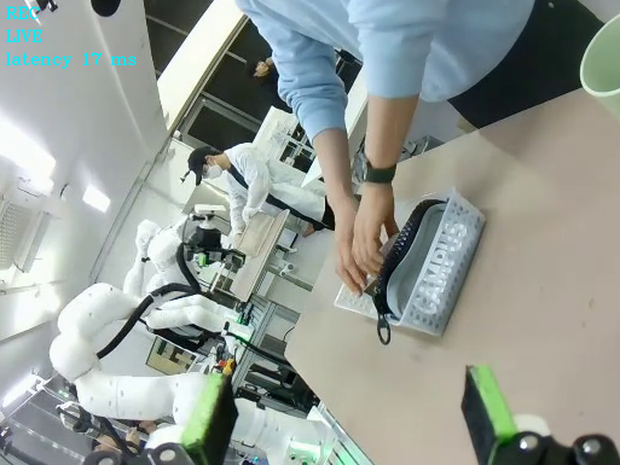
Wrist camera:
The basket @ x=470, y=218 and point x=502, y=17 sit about 0.33 m from each other.
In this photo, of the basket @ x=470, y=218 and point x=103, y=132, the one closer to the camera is the basket @ x=470, y=218.
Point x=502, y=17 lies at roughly 0.58 m from the camera.
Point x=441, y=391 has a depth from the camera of 0.51 m.
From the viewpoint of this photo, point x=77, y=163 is 3.70 m away.
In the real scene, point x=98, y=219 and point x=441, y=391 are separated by 5.10 m, point to point.
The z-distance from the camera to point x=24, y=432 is 3.38 m.
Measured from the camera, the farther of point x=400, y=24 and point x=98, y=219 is point x=98, y=219.
